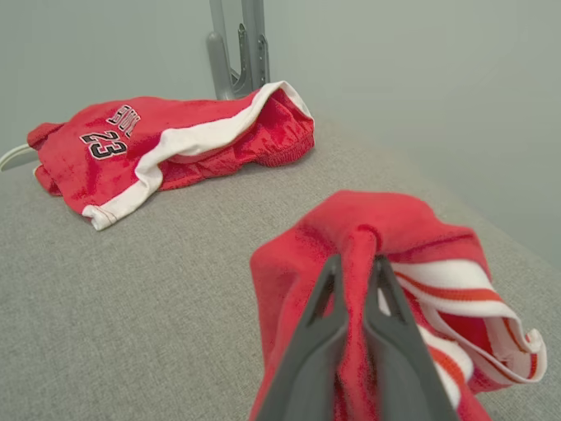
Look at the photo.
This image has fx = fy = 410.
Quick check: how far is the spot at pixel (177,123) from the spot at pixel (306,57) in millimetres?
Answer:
About 652 mm.
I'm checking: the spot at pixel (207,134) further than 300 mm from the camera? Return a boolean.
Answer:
True
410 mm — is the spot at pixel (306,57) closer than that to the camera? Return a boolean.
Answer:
False
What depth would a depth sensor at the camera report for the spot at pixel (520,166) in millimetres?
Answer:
About 596 mm.
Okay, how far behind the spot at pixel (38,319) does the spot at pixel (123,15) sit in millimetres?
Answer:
About 633 mm.
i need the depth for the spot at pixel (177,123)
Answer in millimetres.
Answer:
About 402 mm.
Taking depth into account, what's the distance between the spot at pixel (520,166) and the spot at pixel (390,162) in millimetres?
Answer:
About 303 mm.
